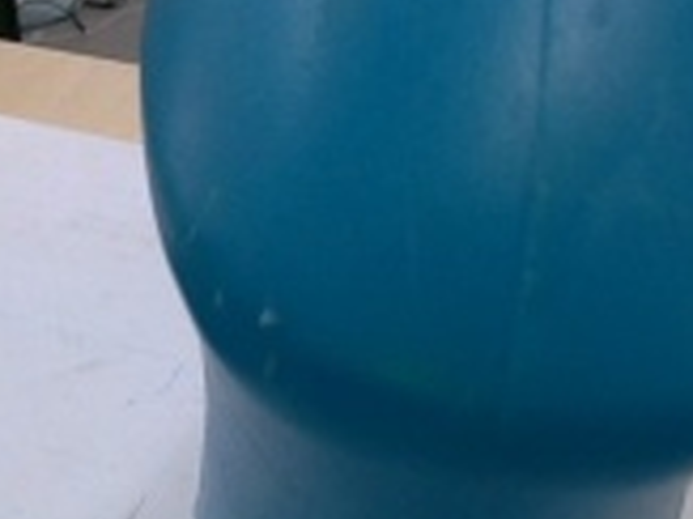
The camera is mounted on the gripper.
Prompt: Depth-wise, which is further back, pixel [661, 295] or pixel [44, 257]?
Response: Pixel [44, 257], it's more distant.

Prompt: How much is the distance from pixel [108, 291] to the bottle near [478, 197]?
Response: Close to 0.262 meters.

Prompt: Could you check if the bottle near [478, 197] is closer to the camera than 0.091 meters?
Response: Yes

